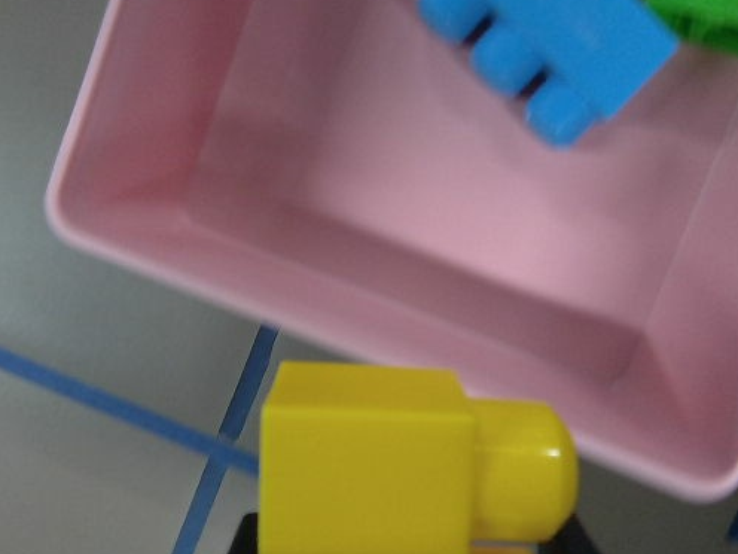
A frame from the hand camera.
how far away is the surface at 158,110 from the camera in this shot
Around 270 mm
Pick the nearer of the surface at 719,551 and the surface at 289,504.
The surface at 289,504
Checking: how far is the surface at 27,264 from the surface at 369,502?
Around 259 mm
Could you estimate how far the surface at 319,236 is from the camera?
Around 308 mm
If you measured from the camera, would the surface at 432,298 or the surface at 369,502 be closer?
The surface at 369,502
Let me know the depth of the surface at 27,264.
Around 318 mm
How far from the surface at 319,236 is the surface at 432,298?
Around 58 mm
